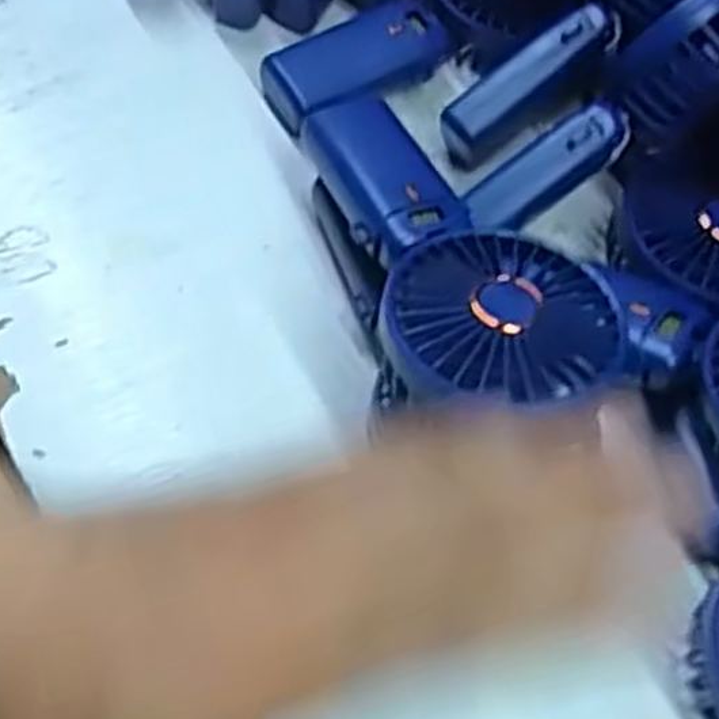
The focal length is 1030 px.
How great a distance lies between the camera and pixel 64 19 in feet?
1.73

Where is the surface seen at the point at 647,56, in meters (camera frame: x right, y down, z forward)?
(0.124, -0.131, 0.448)

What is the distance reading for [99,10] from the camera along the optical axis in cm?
53.2

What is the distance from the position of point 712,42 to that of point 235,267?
23.1 centimetres

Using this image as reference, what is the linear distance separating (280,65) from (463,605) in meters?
0.34

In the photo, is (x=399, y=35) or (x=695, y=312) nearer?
(x=695, y=312)

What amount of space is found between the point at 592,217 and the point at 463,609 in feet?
1.08

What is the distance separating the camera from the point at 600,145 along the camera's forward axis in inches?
18.02

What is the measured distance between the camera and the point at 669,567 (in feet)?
1.44

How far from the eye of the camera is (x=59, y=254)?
1.523ft

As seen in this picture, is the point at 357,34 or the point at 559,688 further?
the point at 357,34

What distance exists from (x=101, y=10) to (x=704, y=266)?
330 mm

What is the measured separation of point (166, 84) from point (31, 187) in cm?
9.4

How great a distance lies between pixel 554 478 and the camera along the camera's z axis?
0.822ft

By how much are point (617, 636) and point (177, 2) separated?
0.38 m

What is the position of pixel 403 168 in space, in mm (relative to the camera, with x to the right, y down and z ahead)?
(18, -81, 434)

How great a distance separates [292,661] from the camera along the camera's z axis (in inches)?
8.91

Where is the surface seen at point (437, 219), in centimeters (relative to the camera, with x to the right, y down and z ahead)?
(3.2, -5.8, 42.4)

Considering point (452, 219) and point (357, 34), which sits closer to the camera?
point (452, 219)

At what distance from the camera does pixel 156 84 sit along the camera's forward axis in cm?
51.9

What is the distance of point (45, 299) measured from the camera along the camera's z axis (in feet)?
1.48
